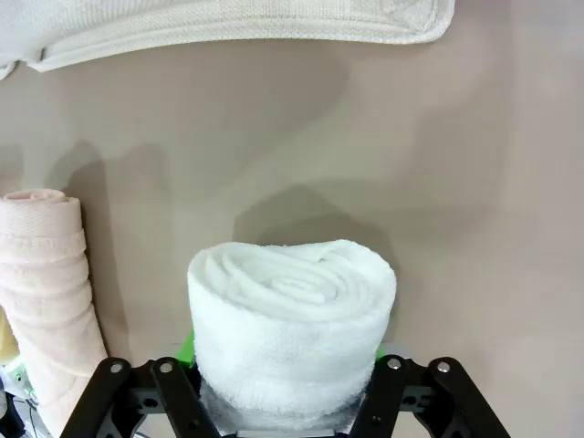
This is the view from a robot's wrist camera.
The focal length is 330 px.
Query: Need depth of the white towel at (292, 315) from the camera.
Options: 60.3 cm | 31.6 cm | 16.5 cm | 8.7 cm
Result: 8.7 cm
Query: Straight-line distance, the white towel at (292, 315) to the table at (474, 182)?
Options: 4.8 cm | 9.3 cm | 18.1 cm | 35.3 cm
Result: 9.3 cm
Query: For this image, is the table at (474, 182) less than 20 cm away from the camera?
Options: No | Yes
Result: Yes
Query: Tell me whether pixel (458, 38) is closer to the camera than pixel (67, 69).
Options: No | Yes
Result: Yes
